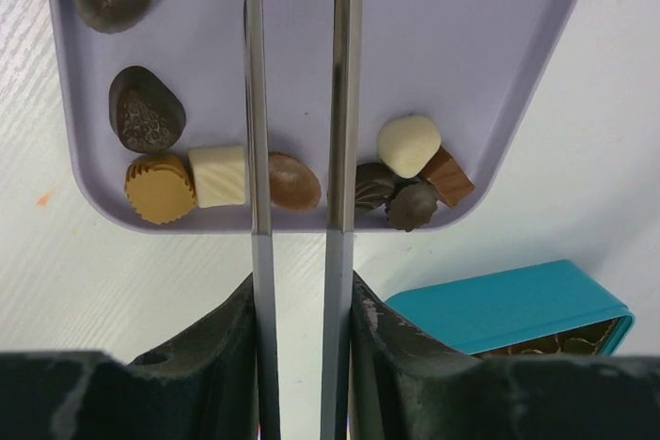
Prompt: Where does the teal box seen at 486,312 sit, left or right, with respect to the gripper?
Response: Pretty sure it's right.

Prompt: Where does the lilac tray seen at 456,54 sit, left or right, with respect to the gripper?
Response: Pretty sure it's right.

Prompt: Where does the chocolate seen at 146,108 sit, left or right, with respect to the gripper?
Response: Pretty sure it's left.

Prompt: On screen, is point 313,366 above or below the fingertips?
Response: Point 313,366 appears below the fingertips in the photo.

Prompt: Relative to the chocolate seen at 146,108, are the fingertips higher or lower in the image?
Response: The fingertips are lower in the image.

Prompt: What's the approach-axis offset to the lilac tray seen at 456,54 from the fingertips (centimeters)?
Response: It's 11.3 centimeters.

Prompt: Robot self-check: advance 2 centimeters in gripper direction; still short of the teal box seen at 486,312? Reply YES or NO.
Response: YES

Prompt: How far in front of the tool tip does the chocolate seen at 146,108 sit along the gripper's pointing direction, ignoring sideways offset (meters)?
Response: 0.058 meters or so.

